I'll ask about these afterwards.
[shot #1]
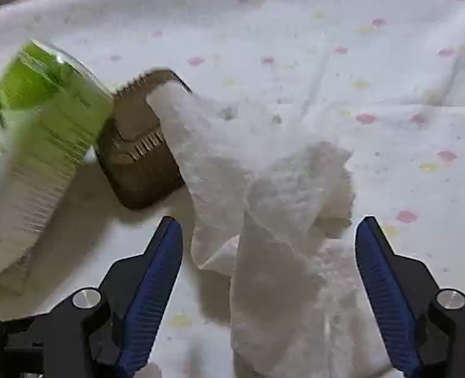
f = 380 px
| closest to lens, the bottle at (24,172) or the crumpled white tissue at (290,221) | The crumpled white tissue |
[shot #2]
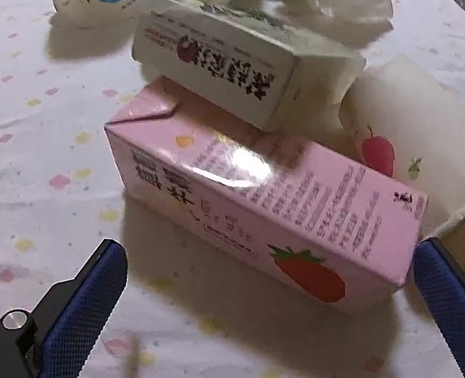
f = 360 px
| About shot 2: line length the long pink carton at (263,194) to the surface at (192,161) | 0.027 meters |
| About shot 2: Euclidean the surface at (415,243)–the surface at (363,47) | 0.193 meters |
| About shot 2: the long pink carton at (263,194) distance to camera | 0.117 meters |
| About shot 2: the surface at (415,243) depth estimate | 0.108 meters |
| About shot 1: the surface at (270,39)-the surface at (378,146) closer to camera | The surface at (378,146) |
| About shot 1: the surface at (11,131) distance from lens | 0.145 meters |
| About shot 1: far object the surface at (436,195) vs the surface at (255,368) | The surface at (436,195) |
